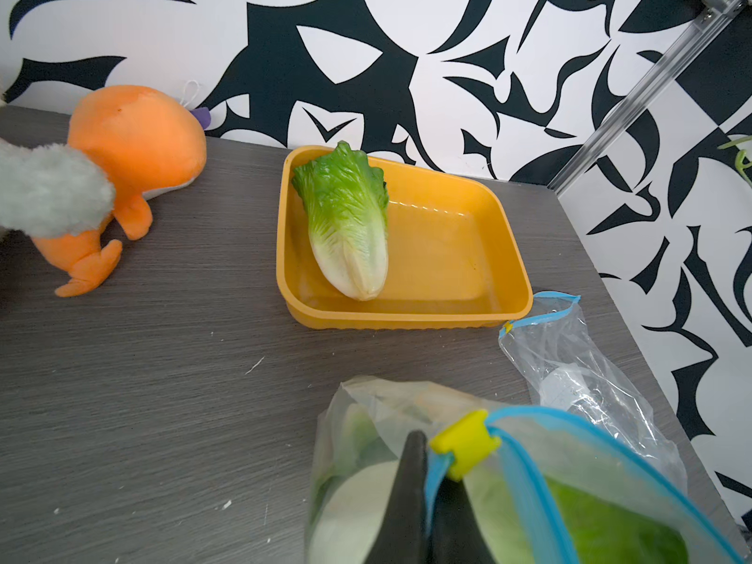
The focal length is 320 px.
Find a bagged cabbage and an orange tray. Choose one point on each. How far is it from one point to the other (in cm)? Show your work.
Bagged cabbage: pixel (342, 189), depth ≈ 36.4 cm
Orange tray: pixel (458, 280), depth ≈ 51.0 cm
Difference across the image ≈ 18.3 cm
Depth difference = 51.0 - 36.4 = 14.6 cm
Straight-line distance = √(difference across the image² + depth difference²) = √(18.3² + 14.6²) = 23.4 cm
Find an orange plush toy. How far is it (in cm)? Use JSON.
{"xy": [132, 130], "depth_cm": 30.9}
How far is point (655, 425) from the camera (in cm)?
52.1
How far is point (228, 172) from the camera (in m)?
0.443
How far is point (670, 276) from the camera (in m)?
0.623
